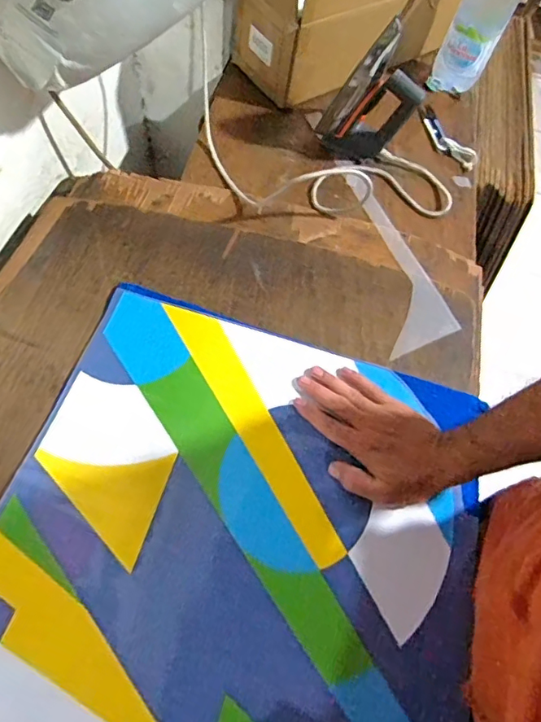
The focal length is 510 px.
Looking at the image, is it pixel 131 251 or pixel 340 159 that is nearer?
pixel 131 251

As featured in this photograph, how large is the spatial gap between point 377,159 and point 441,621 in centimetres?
60.8

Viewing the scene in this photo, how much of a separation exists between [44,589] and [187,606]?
5.19 inches

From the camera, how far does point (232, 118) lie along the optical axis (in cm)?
77.2

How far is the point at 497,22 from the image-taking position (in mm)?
777

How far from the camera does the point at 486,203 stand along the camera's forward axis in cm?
78.3

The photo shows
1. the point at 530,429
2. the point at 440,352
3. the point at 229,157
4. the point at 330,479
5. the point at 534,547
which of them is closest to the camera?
the point at 534,547

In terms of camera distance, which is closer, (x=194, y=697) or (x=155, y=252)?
(x=194, y=697)

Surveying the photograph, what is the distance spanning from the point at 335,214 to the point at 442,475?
38.8 centimetres

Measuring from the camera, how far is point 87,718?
49.2 cm

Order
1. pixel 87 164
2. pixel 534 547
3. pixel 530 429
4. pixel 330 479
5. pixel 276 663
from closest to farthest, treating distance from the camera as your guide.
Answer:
pixel 534 547 → pixel 530 429 → pixel 276 663 → pixel 330 479 → pixel 87 164

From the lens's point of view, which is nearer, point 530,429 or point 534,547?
point 534,547

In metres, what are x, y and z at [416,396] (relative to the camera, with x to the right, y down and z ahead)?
(0.171, 0.034, 0.605)

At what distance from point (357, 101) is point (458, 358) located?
41.5 centimetres

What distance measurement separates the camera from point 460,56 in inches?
31.23

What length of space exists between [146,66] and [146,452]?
2.343ft

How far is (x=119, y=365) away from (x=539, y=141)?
2.108 m

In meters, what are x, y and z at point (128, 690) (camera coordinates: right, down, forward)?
(-0.119, 0.270, 0.499)

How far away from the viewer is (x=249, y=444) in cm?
58.8

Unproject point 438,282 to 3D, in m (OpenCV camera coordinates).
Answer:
(0.233, -0.114, 0.688)

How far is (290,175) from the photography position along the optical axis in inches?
29.34

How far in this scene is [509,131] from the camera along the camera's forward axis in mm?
847

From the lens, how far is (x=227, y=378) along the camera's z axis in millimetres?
614
